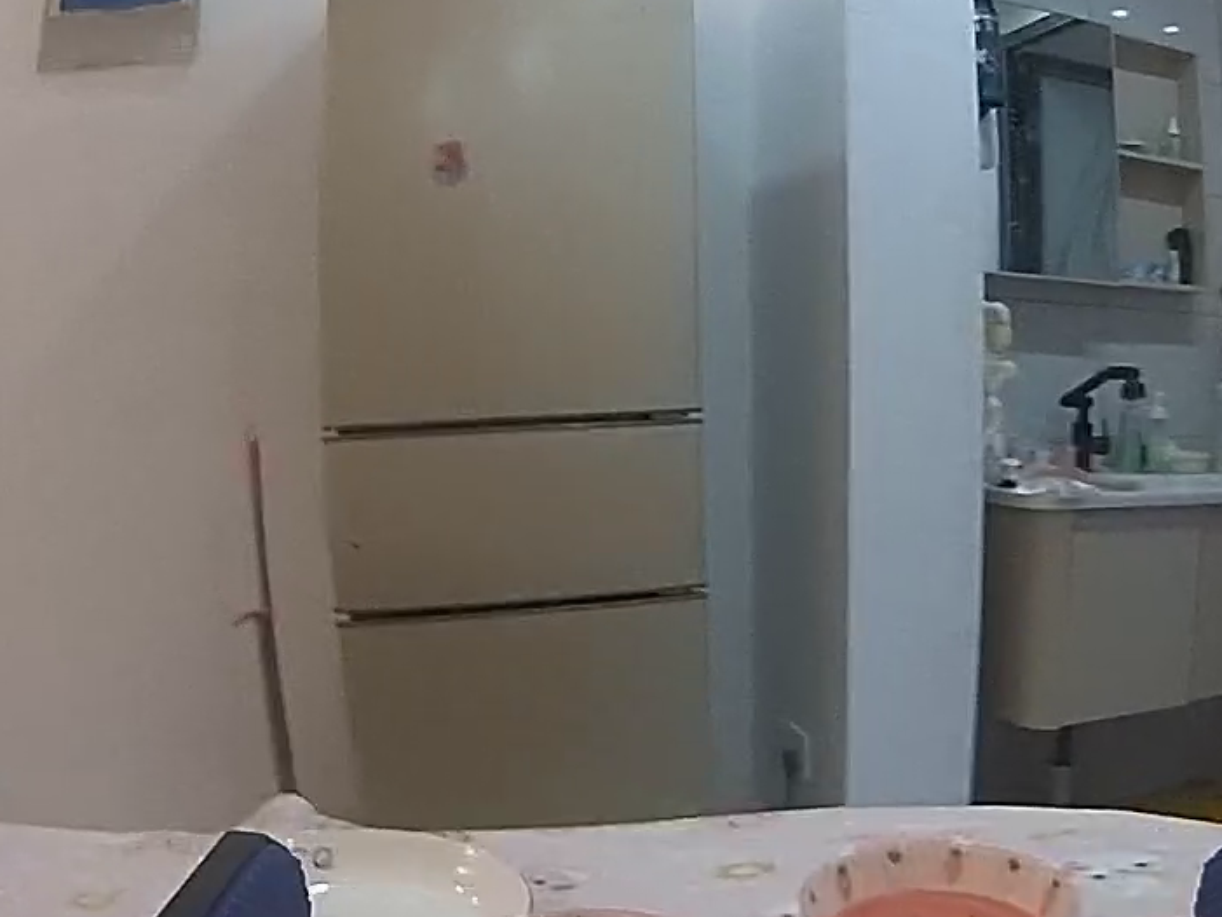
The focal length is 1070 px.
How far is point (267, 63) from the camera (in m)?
1.639
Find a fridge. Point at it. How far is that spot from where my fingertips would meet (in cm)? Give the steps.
Where the fingertips would meet: at (754, 809), depth: about 13.1 cm
Fridge: at (509, 128), depth: about 134.0 cm
Ahead = object depth - fingertip depth = 134.0 - 13.1 = 120.9 cm
Right of the fingertips: about -33.0 cm
Down from the fingertips: about -57.4 cm
Total distance = sqrt(ahead^2 + right^2 + down^2) = sqrt(120.9^2 + (-33.0)^2 + (-57.4)^2) = 137.8 cm
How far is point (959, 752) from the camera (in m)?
1.764
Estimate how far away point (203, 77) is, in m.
1.603
